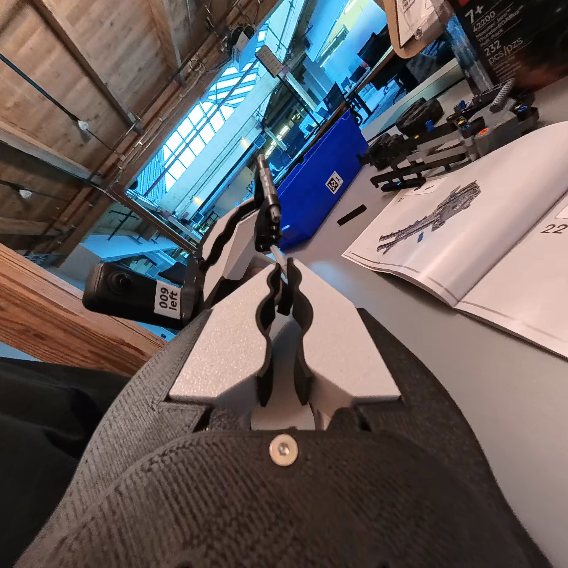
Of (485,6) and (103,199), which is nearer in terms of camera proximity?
(485,6)

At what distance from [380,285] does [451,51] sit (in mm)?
2412

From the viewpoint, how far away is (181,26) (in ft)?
12.729

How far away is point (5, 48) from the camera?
88.89 inches

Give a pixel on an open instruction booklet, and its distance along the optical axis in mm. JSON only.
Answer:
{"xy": [461, 245], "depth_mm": 152}

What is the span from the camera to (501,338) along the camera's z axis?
12.2 centimetres

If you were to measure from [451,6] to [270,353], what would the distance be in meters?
0.349

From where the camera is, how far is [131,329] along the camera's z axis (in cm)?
85.9

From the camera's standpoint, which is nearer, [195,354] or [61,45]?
[195,354]

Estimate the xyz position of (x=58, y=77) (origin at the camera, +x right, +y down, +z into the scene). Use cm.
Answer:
(-267.7, -244.2, 282.5)

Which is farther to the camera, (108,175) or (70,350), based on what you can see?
(108,175)

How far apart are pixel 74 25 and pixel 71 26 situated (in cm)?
43.9

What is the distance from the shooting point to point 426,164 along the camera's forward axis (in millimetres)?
267

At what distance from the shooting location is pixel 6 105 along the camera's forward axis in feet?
8.472

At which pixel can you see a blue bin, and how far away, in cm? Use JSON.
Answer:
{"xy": [316, 190], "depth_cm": 48.6}

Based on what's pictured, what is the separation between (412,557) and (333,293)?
0.076 meters

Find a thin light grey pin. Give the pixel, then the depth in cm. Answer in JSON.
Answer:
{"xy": [277, 255], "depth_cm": 15.1}

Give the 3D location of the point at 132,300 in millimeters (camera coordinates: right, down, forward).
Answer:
(-139, 15, 220)

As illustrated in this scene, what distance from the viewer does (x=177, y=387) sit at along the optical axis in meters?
0.065

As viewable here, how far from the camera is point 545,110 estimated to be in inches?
8.00
